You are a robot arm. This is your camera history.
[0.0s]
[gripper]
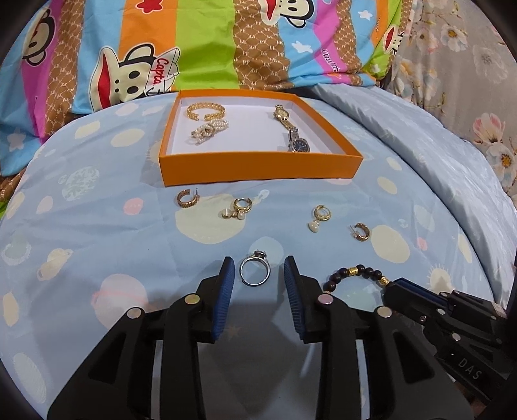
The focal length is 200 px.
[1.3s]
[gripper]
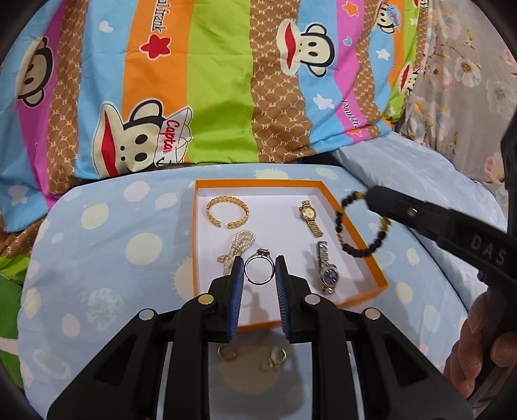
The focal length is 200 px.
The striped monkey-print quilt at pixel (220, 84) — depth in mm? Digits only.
347

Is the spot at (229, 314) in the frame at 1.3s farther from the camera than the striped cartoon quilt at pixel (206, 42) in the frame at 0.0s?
No.

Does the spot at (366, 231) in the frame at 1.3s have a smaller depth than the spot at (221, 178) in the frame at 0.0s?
No.

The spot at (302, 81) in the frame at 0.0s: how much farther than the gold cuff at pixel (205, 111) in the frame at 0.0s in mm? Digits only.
153

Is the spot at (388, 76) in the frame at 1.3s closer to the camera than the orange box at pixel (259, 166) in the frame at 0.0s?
No.

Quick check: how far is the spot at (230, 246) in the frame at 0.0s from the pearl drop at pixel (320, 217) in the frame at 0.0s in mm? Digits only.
80

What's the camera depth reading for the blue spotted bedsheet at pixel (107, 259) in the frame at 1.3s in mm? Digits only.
183

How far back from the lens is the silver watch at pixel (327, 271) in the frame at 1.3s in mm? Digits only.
207

